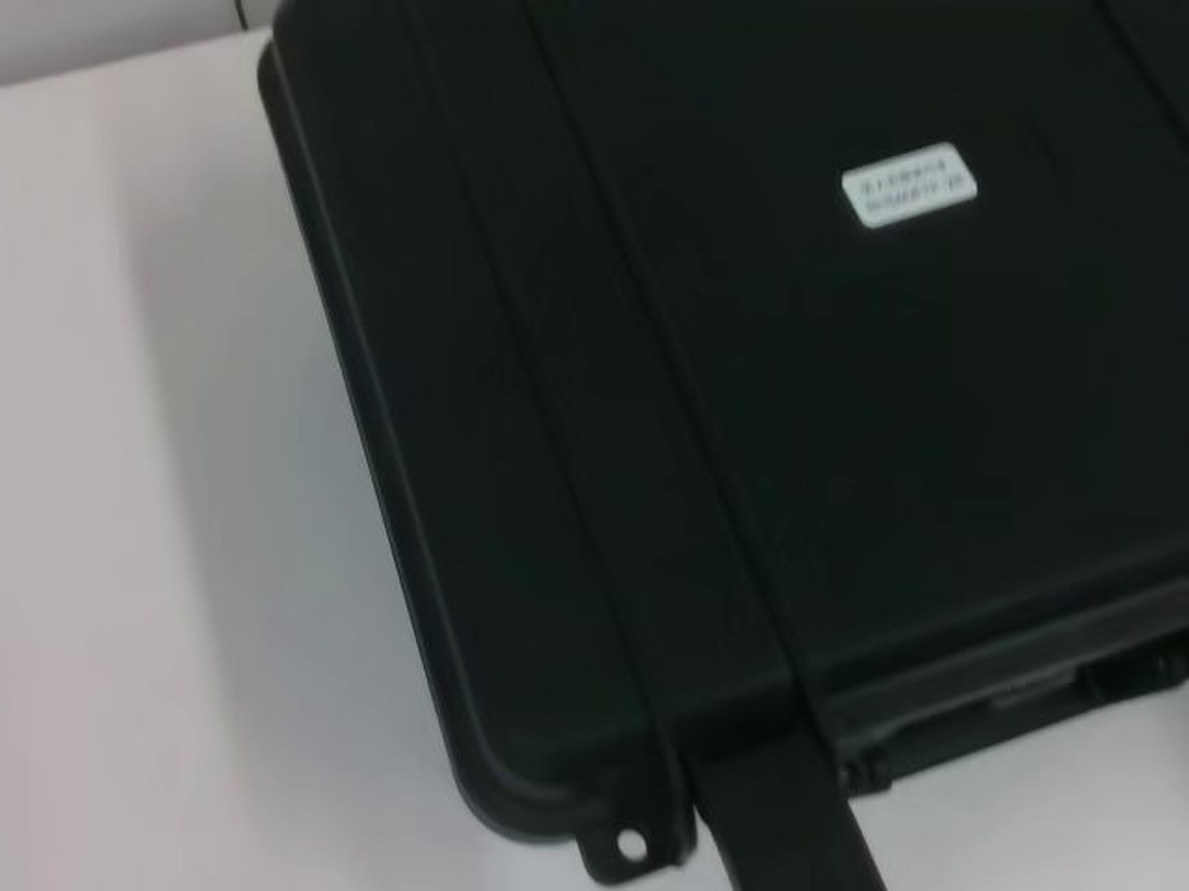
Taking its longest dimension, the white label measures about 2.8 cm.
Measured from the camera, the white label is 25.6 cm away.
